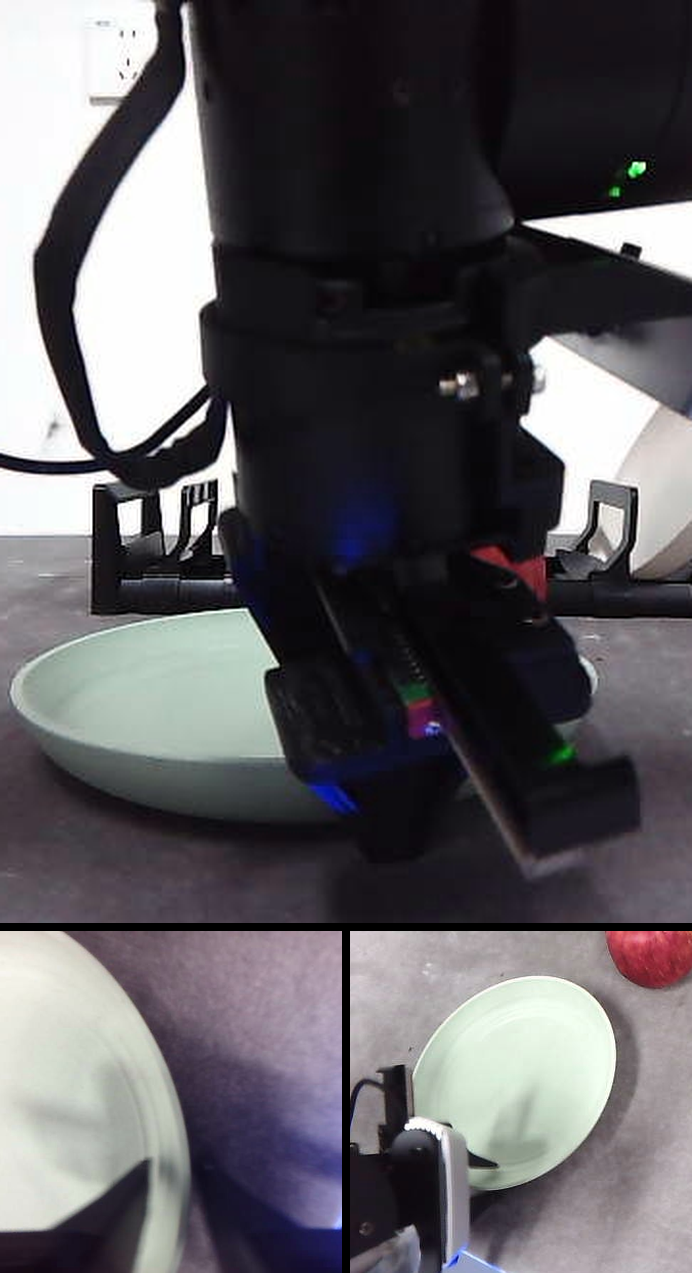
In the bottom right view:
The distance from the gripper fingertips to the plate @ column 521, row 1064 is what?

0.313 m in a straight line.

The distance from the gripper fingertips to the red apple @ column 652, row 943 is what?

0.279 m in a straight line.

